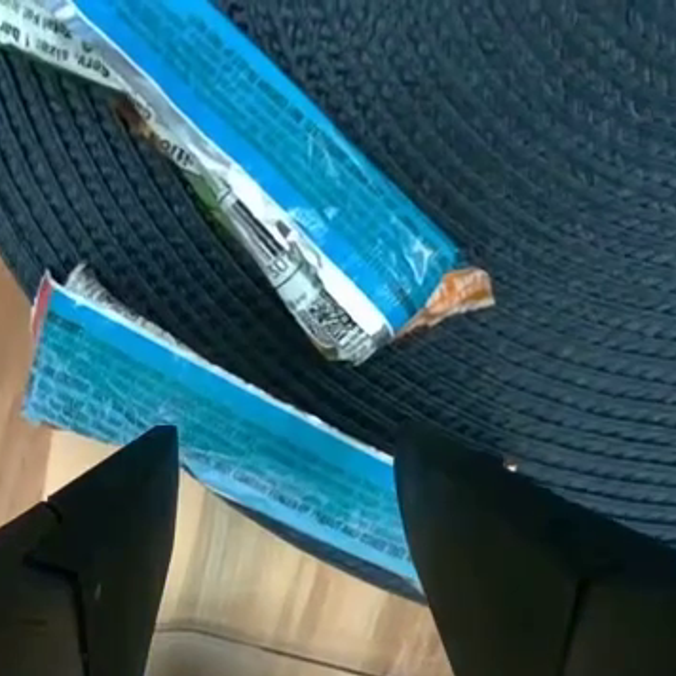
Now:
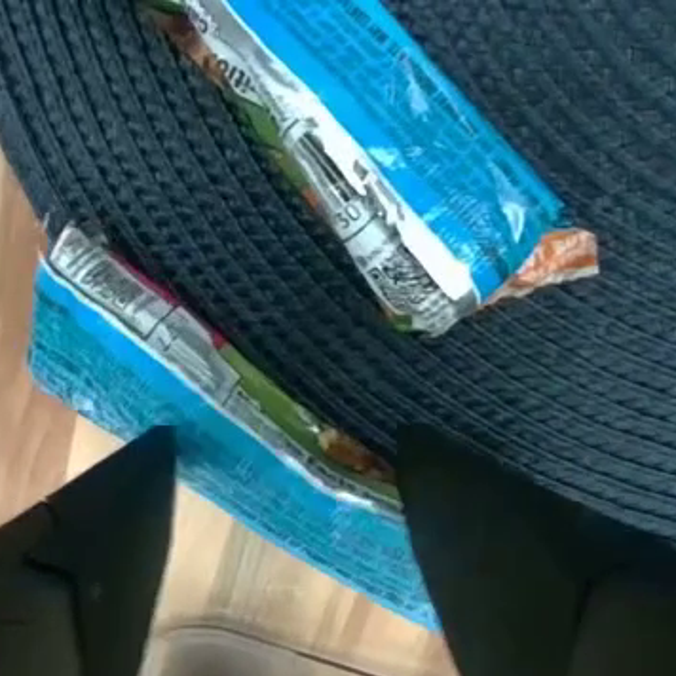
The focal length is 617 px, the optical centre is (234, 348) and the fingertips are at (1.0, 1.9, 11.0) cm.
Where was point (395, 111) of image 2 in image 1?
[313, 178]
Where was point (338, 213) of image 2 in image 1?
[269, 265]
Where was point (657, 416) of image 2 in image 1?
[554, 422]
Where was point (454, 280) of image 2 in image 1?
[369, 317]
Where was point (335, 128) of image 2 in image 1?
[261, 195]
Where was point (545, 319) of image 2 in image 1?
[455, 343]
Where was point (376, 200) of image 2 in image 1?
[300, 253]
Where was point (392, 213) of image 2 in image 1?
[313, 264]
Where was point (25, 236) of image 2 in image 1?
out of view
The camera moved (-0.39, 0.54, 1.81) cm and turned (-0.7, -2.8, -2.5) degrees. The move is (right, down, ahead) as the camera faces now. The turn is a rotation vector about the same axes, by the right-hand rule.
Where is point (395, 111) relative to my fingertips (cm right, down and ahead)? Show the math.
In image 1: (313, 178)
Lens distortion: small
Corrected for the turn = (313, 178) rotated by (0.7, 2.8, 2.5) degrees = (352, 173)
Shift in y = 173 − 111 = 62 px
Pixels from centre = 173 − 348 = -175 px
Depth = (focal length × move down − pixels from centre × move ahead) ÷ shift = (617 × 0.54 − (-175) × 1.81) ÷ 62 = (333.18 − (-316.75)) ÷ 62 = 649.93 ÷ 62 = 10.5 cm
Right of the camera = (x − centre x) × depth ÷ focal length = (395 − 234) × 10.5 ÷ 617 = 2.7 cm
Down from the camera = (y − centre y) × depth ÷ focal length = (111 − 348) × 10.5 ÷ 617 = -4.0 cm
Offset = (right, down, depth) − fingertips = (2.7, -4.0, 10.5) − (1.0, 1.9, 11.0) = (1.7, -5.9, -0.5) cm
Between the fingers? no
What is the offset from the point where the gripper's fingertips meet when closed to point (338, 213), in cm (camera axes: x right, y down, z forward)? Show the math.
In image 1: (269, 265)
Lens distortion: small
Corrected for the turn = (269, 265) rotated by (0.7, 2.8, 2.5) degrees = (303, 259)
Shift in y = 259 − 213 = 46 px
Pixels from centre = 259 − 348 = -89 px
Depth = (focal length × move down − pixels from centre × move ahead) ÷ shift = (617 × 0.54 − (-89) × 1.81) ÷ 46 = (333.18 − (-161.09)) ÷ 46 = 494.27 ÷ 46 = 10.7 cm
Right of the camera = (x − centre x) × depth ÷ focal length = (338 − 234) × 10.7 ÷ 617 = 1.8 cm
Down from the camera = (y − centre y) × depth ÷ focal length = (213 − 348) × 10.7 ÷ 617 = -2.3 cm
Offset = (right, down, depth) − fingertips = (1.8, -2.3, 10.7) − (1.0, 1.9, 11.0) = (0.8, -4.2, -0.3) cm
Between the fingers? no
